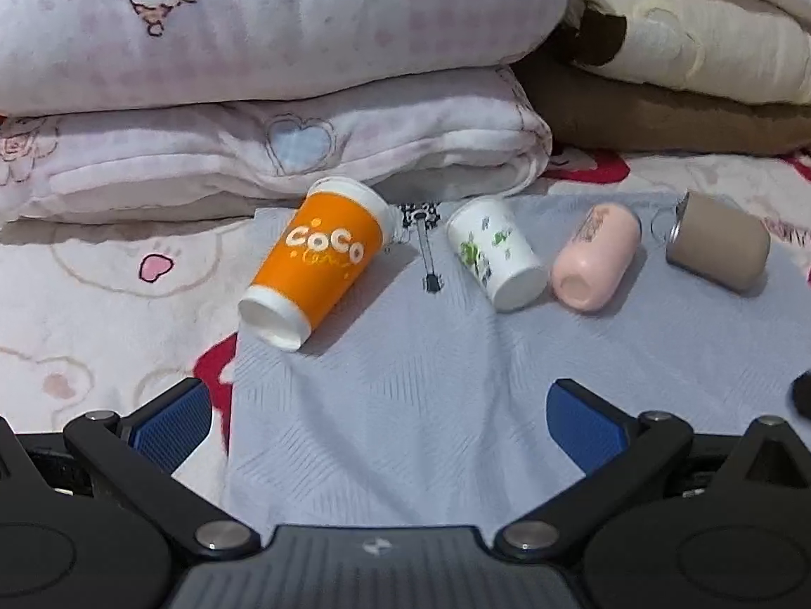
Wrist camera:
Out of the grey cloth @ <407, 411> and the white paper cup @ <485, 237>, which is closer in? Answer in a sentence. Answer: Of the grey cloth @ <407, 411> and the white paper cup @ <485, 237>, the shallower in depth is the grey cloth.
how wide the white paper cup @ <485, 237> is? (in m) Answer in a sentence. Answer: The width across the white paper cup @ <485, 237> works out to 0.051 metres.
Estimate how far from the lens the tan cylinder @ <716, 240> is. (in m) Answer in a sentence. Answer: Along the camera's viewing axis, the tan cylinder @ <716, 240> is 0.418 metres out.
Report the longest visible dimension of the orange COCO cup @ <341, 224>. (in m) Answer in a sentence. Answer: Lengthwise, the orange COCO cup @ <341, 224> comes in at around 0.146 metres.
